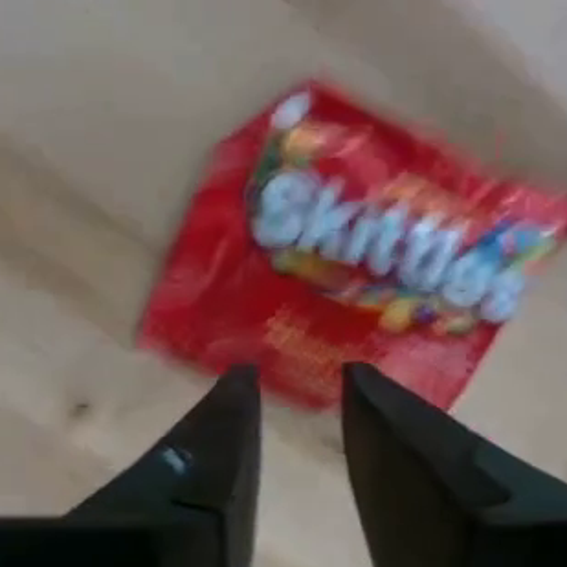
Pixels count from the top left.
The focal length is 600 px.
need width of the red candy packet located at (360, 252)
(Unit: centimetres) roughly 7.0 centimetres
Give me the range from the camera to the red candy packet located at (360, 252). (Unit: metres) 0.125 metres or so.
